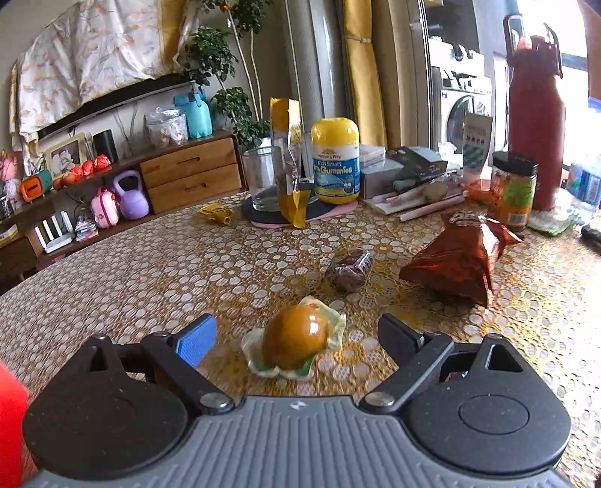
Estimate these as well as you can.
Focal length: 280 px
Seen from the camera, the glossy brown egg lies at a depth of 0.154 m.
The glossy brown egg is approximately 0.038 m in width.
